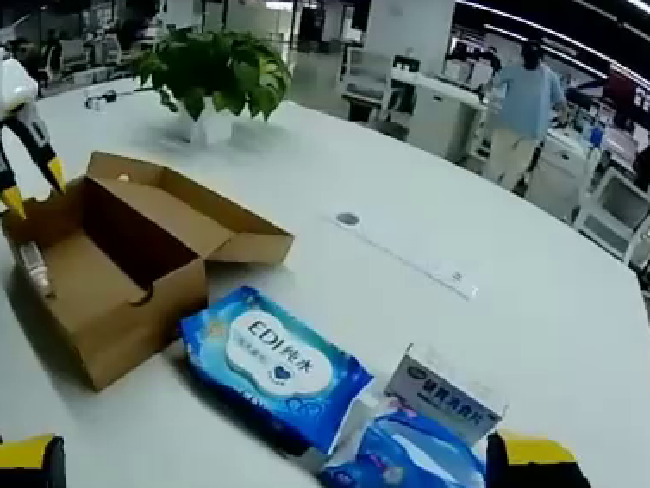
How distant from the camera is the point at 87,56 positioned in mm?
4584

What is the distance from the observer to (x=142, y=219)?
393mm

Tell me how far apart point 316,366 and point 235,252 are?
5.82 inches

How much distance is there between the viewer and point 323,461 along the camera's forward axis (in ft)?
0.924

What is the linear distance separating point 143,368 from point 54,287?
0.191 m

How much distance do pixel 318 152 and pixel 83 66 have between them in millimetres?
6115

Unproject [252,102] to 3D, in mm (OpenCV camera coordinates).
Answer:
(-162, -340, 807)

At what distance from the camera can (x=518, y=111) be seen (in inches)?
89.59

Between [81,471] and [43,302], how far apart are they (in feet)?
0.562

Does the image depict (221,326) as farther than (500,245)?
No

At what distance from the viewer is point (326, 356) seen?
33.9cm

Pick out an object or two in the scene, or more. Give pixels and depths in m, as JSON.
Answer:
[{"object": "potted plant", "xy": [211, 73], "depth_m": 0.710}, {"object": "dark blue tissue pack", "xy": [409, 478], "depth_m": 0.225}, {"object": "light blue wipes pack", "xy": [276, 362], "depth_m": 0.319}, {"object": "small white carton", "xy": [445, 392], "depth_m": 0.309}, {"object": "box", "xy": [126, 262], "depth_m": 0.440}]

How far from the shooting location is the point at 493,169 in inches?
103.68

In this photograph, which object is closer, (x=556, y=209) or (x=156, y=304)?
(x=156, y=304)

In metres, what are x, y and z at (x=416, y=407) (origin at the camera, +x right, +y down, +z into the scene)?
(0.097, 0.162, 0.334)

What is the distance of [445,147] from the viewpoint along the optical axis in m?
3.047

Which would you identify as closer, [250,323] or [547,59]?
[250,323]

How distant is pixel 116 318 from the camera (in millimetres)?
272
